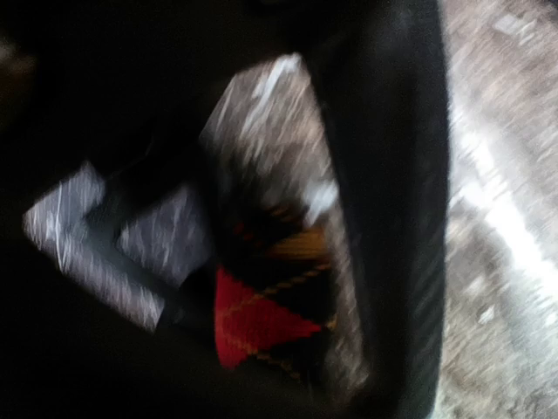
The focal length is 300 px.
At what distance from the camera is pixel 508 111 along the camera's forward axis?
7.7 centimetres

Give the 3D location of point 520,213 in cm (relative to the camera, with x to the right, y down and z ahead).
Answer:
(8.1, 0.1, 7.4)

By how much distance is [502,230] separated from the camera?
7.7 centimetres

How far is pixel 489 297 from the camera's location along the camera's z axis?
7.7 centimetres

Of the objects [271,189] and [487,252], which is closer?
[487,252]

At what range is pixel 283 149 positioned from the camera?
0.112 metres

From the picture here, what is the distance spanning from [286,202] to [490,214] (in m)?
0.072

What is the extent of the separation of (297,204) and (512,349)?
0.310 ft

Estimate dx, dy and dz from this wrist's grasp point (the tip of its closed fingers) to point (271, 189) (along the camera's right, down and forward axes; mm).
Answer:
(-3, -62, 21)

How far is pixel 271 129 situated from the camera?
0.115 meters

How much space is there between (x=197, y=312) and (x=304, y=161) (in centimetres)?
6.7

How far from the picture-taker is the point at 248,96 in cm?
12.1

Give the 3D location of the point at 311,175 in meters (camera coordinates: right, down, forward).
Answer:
(0.014, -0.013, 0.107)

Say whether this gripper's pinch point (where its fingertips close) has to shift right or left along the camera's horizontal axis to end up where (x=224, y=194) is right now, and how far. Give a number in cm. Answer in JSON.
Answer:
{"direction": "left", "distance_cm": 2.1}

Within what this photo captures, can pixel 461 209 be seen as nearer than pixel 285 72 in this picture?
Yes

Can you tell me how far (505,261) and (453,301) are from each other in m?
0.022

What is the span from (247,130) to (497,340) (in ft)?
0.406

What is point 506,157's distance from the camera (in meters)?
0.077

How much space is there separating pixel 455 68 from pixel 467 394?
0.116m

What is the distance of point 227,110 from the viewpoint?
126 millimetres

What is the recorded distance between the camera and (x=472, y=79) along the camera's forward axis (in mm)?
83

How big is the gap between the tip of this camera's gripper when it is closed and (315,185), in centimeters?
6.6

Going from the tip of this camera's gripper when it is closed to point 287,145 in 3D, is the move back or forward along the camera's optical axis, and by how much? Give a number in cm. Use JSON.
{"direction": "forward", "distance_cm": 1.9}

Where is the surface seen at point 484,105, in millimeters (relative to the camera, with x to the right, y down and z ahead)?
(73, -36, 81)

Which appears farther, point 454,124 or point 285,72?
point 285,72
